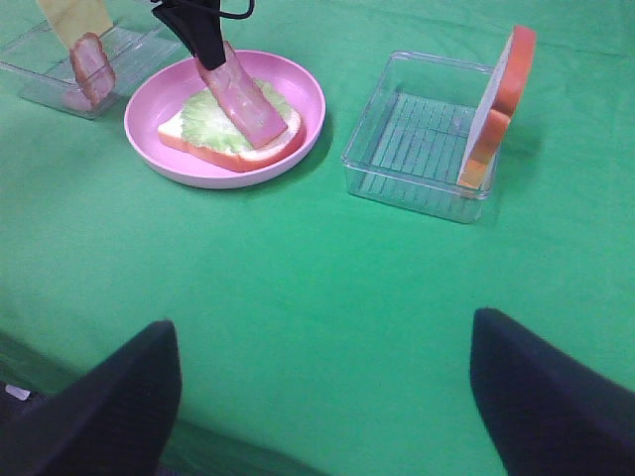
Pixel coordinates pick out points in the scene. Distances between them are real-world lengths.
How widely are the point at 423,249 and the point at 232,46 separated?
383mm

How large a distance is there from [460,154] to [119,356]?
465mm

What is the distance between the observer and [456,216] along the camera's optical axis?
45.1 cm

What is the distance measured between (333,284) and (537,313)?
0.16 m

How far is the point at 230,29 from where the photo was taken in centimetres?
66.7

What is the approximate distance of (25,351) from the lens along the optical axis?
0.39 m

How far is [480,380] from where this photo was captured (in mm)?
115

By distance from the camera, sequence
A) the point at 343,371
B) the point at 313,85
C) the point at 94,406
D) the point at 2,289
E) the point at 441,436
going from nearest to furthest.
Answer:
the point at 94,406, the point at 441,436, the point at 343,371, the point at 2,289, the point at 313,85

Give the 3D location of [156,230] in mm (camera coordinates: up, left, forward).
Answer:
(-9, 145, 448)

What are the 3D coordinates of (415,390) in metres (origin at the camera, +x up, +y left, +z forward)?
(-0.121, -0.070, 0.355)

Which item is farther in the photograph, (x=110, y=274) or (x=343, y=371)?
(x=110, y=274)

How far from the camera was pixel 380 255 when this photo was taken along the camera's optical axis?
1.410 ft

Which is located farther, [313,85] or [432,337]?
[313,85]

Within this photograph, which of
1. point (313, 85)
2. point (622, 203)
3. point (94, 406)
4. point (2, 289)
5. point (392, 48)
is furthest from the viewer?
point (392, 48)

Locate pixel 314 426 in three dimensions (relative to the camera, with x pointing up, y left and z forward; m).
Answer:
(-0.140, 0.002, 0.340)

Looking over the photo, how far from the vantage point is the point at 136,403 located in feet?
0.31

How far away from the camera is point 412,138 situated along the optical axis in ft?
1.74

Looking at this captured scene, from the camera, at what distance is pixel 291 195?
18.69 inches

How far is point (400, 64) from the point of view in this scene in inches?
22.14

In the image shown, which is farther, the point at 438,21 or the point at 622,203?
the point at 438,21

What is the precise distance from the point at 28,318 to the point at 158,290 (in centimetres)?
10.0

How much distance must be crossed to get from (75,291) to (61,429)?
14.66 inches

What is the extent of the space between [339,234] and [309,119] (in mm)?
146
